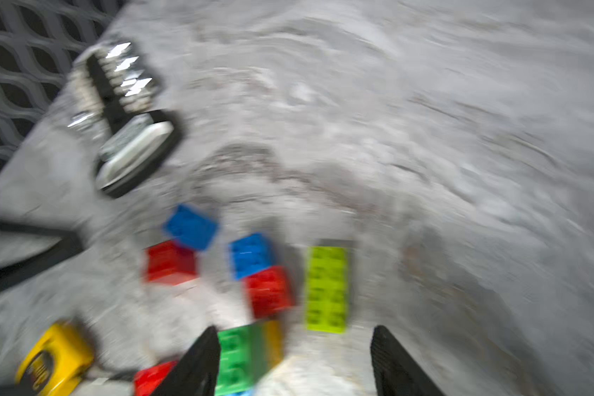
The green brick @ (x=326, y=270) sits 0.11 metres from the gripper's fingertips.
